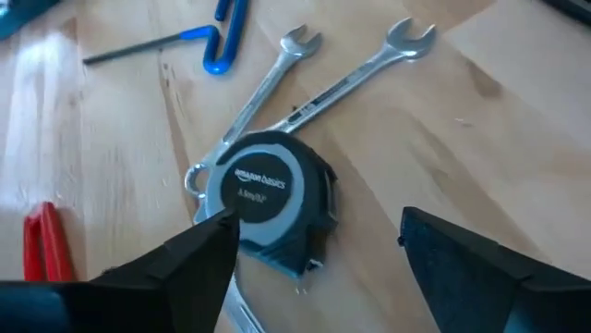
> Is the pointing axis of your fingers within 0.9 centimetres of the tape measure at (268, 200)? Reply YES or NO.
NO
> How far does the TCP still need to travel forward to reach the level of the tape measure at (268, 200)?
about 2.2 centimetres
